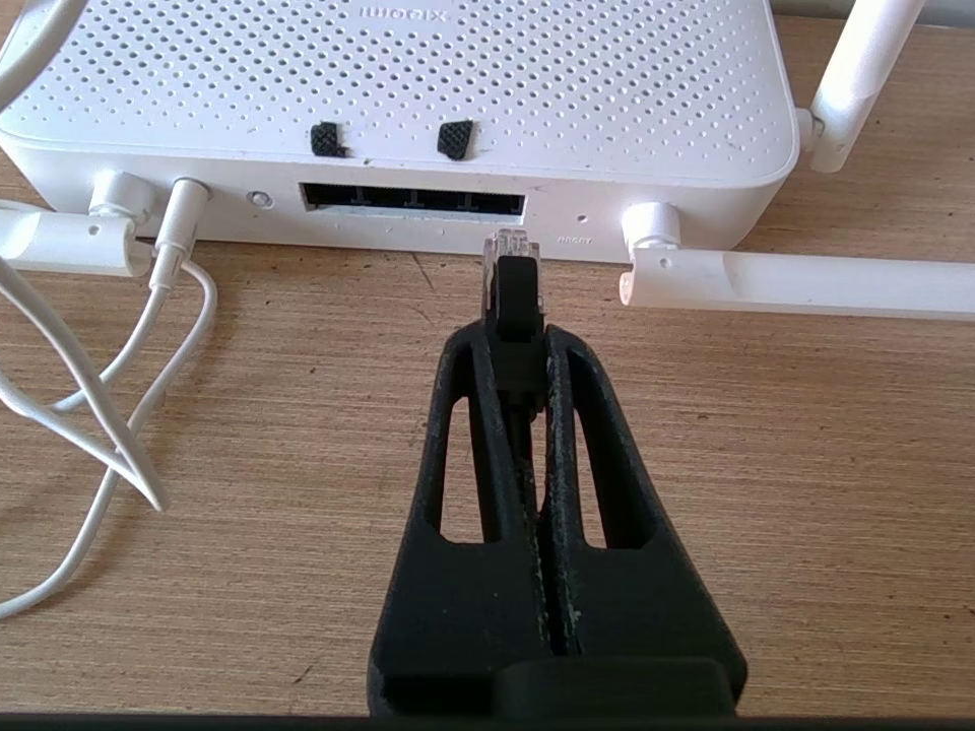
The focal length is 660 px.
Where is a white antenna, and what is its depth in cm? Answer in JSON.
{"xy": [835, 123], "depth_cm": 16.6}
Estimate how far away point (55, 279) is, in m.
0.174
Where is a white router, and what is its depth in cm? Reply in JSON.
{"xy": [424, 123], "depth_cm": 15.2}
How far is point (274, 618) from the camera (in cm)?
14.0
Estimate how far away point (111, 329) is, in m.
0.167
